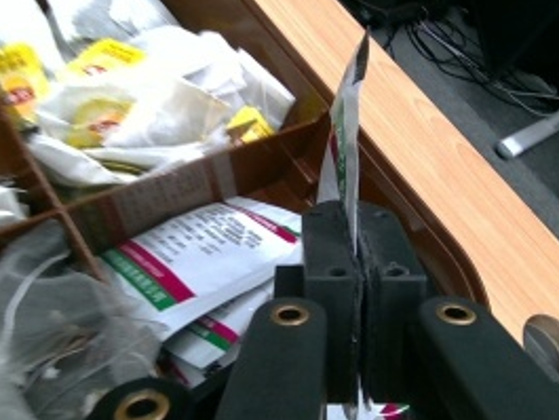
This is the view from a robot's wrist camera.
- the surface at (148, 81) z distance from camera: 19.2 cm
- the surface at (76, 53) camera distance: 20.9 cm
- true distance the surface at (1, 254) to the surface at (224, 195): 9.8 cm
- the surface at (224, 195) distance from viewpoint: 22.0 cm
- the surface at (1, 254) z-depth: 14.5 cm
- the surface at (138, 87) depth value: 19.0 cm
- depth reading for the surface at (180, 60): 20.8 cm
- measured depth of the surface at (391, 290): 7.6 cm
